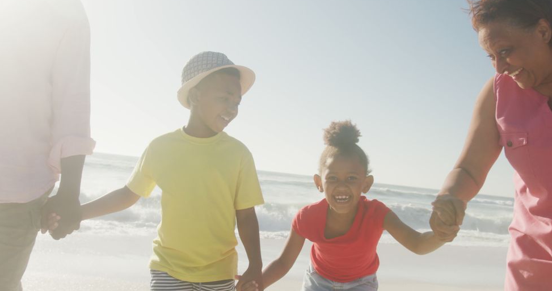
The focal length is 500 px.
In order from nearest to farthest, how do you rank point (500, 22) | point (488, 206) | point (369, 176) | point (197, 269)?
point (500, 22), point (197, 269), point (369, 176), point (488, 206)

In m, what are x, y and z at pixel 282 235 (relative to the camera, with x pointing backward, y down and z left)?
(-9.75, 1.77, -0.12)

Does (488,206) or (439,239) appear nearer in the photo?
(439,239)

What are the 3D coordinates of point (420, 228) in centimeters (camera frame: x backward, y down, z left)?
(-1530, 256, -444)

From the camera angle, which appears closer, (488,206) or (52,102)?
(52,102)

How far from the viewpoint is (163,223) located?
9.56 feet

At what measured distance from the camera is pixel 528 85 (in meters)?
2.19

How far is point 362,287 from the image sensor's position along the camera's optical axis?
309 centimetres

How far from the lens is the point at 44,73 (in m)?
2.36

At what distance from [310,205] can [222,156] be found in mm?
767

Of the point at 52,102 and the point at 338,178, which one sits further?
the point at 338,178

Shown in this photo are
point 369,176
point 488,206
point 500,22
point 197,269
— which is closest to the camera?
point 500,22

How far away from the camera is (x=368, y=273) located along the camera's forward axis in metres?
3.16

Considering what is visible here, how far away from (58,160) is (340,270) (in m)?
1.79

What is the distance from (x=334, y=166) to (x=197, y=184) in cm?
90

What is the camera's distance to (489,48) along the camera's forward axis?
2220 mm

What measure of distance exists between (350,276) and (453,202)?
1164 mm

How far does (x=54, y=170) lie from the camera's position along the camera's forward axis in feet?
7.95

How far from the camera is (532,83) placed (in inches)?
85.4

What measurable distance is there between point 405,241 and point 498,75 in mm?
1081

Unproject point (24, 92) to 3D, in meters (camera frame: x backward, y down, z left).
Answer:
(-2.30, -0.25, 1.17)

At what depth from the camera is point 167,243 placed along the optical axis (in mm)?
2869

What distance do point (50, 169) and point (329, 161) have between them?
66.0 inches
